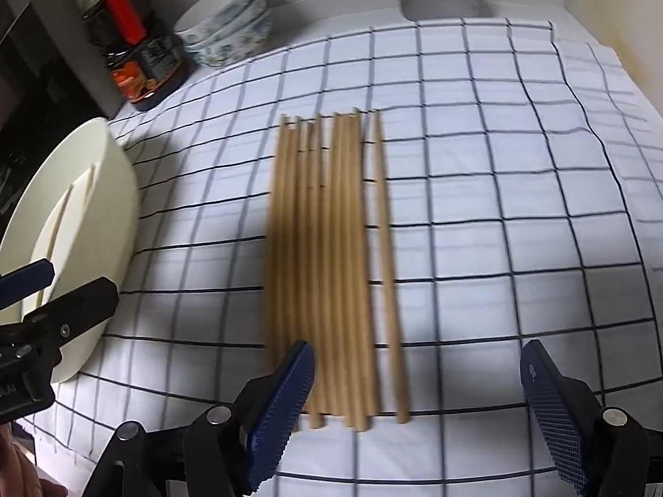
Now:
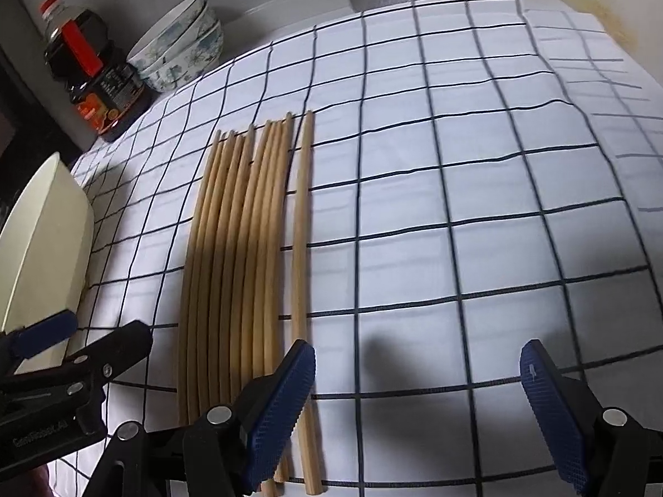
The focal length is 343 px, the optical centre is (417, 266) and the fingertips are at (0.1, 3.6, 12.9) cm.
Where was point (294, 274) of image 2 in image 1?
[381, 248]
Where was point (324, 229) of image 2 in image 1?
[403, 214]
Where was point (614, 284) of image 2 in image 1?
[617, 272]
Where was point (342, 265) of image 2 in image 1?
[420, 244]
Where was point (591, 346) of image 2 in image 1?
[601, 313]
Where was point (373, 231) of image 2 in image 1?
[444, 219]
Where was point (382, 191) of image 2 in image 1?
[449, 188]
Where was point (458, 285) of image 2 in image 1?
[511, 265]
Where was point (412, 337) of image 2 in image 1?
[477, 301]
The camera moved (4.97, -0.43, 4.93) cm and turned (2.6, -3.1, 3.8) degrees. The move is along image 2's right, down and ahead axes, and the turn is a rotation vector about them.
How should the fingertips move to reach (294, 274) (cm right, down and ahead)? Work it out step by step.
Match in image 1: (381, 248)
Lens distortion: small
With the camera's turn undone = (381, 248) rotated by (-2.6, 3.1, -3.8) degrees = (399, 265)
Disparity in x = 399 − 294 = 105 px
Pixels from centre = 399 − 417 = -18 px
Depth = (focal length × move right − pixels from centre × move ahead) / disparity = (343 × 4.97 − (-18) × 4.93) / 105 = (1704.71 − (-88.74)) / 105 = 1793.45 / 105 = 17.1 cm
Right of the camera ≈ -6.4 cm
Down from the camera ≈ 0.4 cm
From the fingertips = (right, down, depth) − fingertips = (-6.4, 0.4, 17.1) − (0.1, 3.6, 12.9) = (-6.5, -3.2, 4.2) cm
Between the fingers? no
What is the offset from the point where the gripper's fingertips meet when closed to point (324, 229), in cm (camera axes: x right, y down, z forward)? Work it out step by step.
Match in image 1: (403, 214)
Lens distortion: small
With the camera's turn undone = (403, 214) rotated by (-2.6, 3.1, -3.8) degrees = (419, 230)
Disparity in x = 419 − 324 = 95 px
Pixels from centre = 419 − 417 = 2 px
Depth = (focal length × move right − pixels from centre × move ahead) / disparity = (343 × 4.97 − 2 × 4.93) / 95 = (1704.71 − 9.86) / 95 = 1694.85 / 95 = 17.8 cm
Right of the camera = (x − centre x) × depth / focal length = (324 − 417) × 17.8 / 343 = -4.8 cm
Down from the camera = (y − centre y) × depth / focal length = (229 − 266) × 17.8 / 343 = -1.9 cm
From the fingertips = (right, down, depth) − fingertips = (-4.8, -1.9, 17.8) − (0.1, 3.6, 12.9) = (-4.9, -5.5, 4.9) cm
Between the fingers? no
